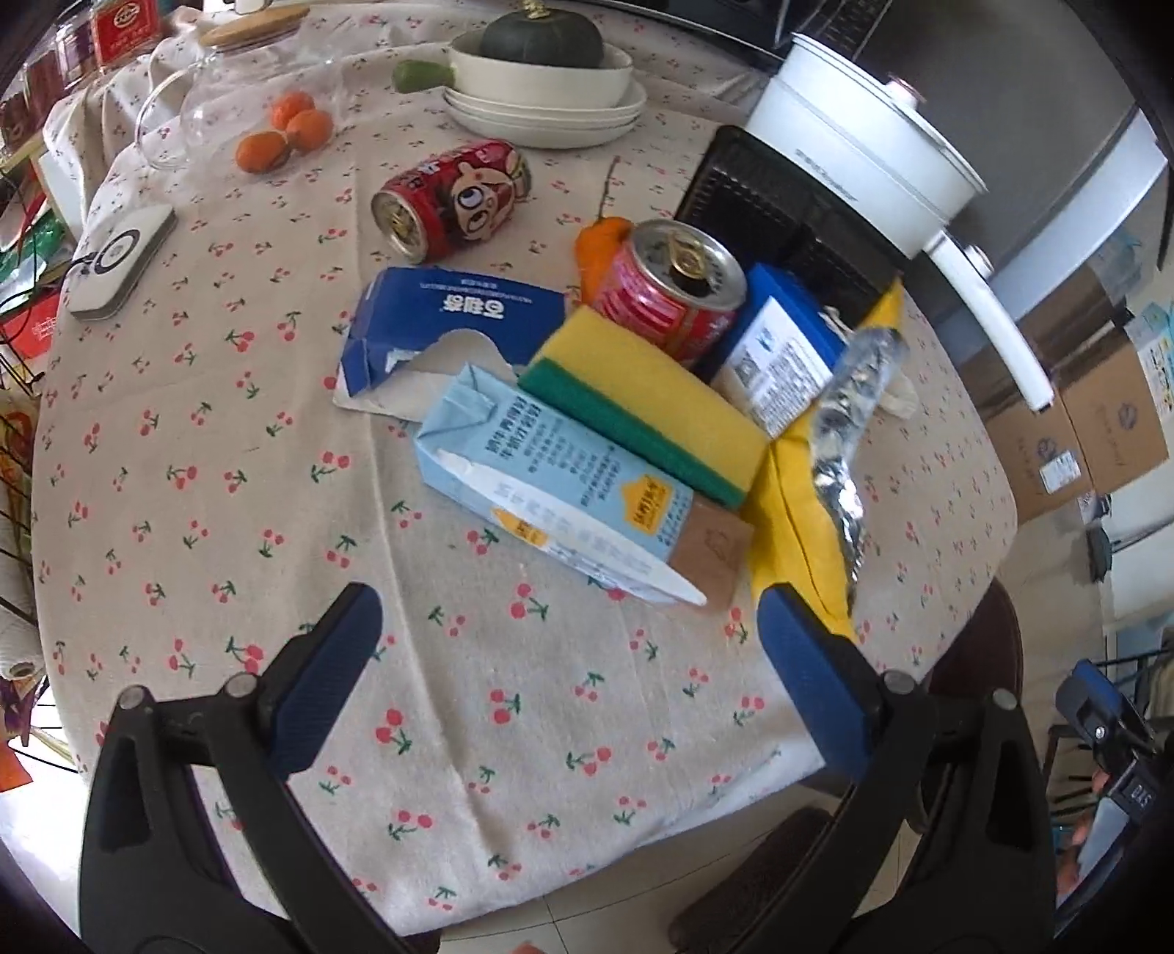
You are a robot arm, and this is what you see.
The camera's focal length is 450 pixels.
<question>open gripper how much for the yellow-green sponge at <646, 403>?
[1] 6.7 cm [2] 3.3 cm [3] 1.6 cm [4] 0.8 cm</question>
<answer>2</answer>
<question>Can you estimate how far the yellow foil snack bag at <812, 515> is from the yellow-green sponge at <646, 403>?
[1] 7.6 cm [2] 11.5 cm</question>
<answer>1</answer>
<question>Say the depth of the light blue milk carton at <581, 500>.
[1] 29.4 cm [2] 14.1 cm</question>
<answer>2</answer>
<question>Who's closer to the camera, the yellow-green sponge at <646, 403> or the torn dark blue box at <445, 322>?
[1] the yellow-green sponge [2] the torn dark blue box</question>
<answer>1</answer>
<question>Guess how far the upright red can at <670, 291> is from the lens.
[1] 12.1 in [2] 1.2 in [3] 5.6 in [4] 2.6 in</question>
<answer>3</answer>
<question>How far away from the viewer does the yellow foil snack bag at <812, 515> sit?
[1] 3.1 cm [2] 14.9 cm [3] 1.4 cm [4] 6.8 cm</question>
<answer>2</answer>
